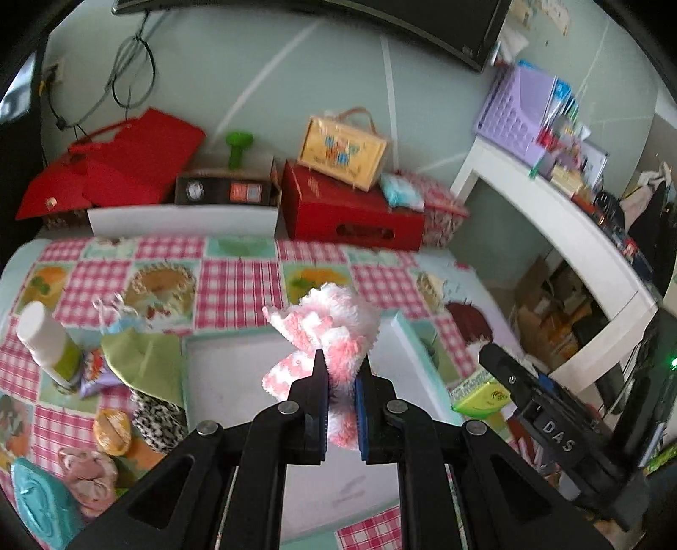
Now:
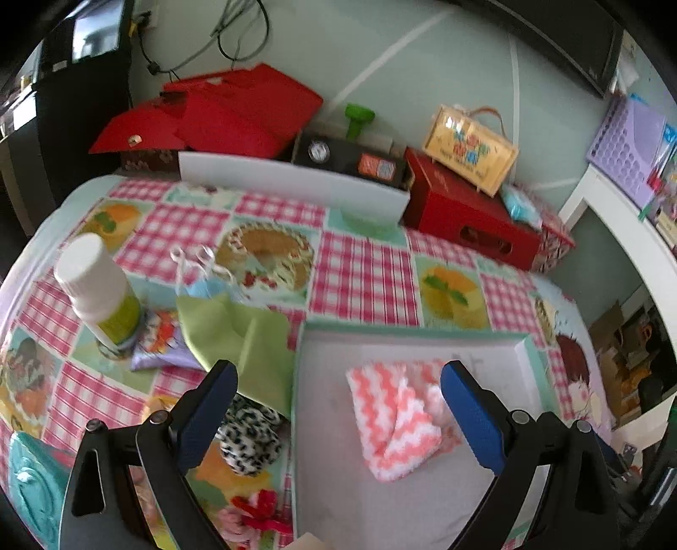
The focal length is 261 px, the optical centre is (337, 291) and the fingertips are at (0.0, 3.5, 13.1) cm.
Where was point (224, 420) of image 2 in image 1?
[140, 414]
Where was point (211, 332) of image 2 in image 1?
[123, 357]
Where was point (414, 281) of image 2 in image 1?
[281, 285]
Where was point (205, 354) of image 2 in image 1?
[121, 371]
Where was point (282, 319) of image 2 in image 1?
[173, 338]
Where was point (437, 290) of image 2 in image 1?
[304, 288]
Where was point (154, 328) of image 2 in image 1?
[90, 363]
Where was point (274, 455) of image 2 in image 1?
[179, 436]
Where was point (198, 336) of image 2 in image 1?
[115, 360]
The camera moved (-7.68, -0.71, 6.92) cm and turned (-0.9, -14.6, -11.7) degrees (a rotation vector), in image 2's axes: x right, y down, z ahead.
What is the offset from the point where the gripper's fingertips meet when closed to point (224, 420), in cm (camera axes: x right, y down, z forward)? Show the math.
Same point in image 1: (140, 414)
Lens distortion: too large to triangulate
Depth by eye ≈ 13.9 cm
Right of the camera ≈ -7.1 cm
Down from the camera ≈ 8.2 cm
Offset = (right, down, depth) - fingertips = (-7.1, 8.2, 13.9) - (0.0, 3.5, 13.1) = (-7.1, 4.7, 0.8) cm
Would the fingertips close on that exact spot? no
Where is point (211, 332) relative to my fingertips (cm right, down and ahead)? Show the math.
Same point in image 1: (123, 357)
Lens distortion: too large to triangulate
Depth by eye ≈ 16.3 cm
Right of the camera ≈ -8.7 cm
Down from the camera ≈ 2.8 cm
Offset = (right, down, depth) - fingertips = (-8.7, 2.8, 16.3) - (0.0, 3.5, 13.1) = (-8.7, -0.7, 3.2) cm
Would the fingertips close on that exact spot? no
